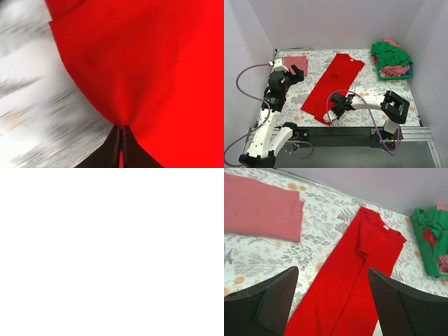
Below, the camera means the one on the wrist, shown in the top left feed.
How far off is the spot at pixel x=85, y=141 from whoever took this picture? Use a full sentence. The spot at pixel x=85, y=141 has a depth from the camera of 14.9 cm.
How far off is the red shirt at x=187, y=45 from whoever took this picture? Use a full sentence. The red shirt at x=187, y=45 has a depth from the camera of 14.1 cm.
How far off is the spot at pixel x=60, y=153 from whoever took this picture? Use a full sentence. The spot at pixel x=60, y=153 has a depth from the camera of 14.7 cm.
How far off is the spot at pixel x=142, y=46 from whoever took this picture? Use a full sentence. The spot at pixel x=142, y=46 has a depth from the camera of 13.5 cm.
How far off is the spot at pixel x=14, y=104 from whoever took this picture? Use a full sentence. The spot at pixel x=14, y=104 has a depth from the camera of 13.0 cm.
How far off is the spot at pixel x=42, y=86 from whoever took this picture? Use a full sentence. The spot at pixel x=42, y=86 has a depth from the camera of 13.0 cm.
